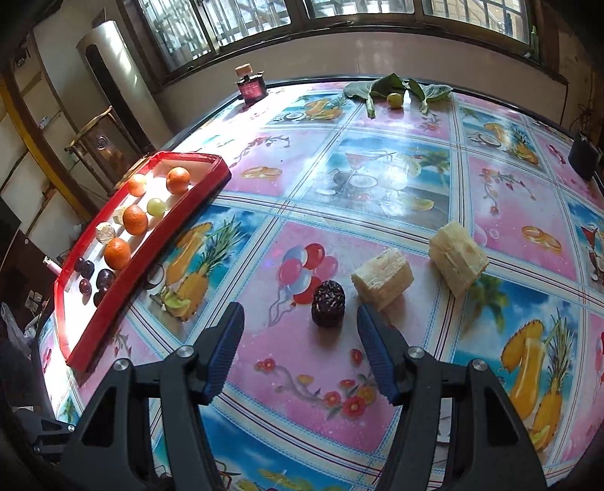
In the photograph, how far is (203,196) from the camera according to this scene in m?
0.23

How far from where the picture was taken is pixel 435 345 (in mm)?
110

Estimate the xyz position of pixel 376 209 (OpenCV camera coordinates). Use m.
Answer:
(0.061, -0.031, 0.175)

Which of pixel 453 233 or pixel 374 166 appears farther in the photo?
pixel 374 166

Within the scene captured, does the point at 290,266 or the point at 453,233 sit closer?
the point at 453,233

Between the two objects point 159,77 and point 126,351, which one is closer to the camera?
point 126,351

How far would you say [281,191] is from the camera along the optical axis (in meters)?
0.22

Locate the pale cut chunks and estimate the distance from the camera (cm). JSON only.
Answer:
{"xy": [382, 281], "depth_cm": 11.4}

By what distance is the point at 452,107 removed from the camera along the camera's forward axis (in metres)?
0.25

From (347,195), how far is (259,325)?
0.13m

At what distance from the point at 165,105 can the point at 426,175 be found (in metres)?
2.10

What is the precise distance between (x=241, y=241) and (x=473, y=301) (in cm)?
18.2

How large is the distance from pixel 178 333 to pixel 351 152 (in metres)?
0.24

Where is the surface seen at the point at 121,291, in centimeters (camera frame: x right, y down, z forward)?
(-17.3, 4.2, 17.4)

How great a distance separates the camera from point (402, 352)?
0.251 ft

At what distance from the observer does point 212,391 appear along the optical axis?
67mm

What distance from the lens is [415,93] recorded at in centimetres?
28.2

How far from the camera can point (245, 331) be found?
14.4cm
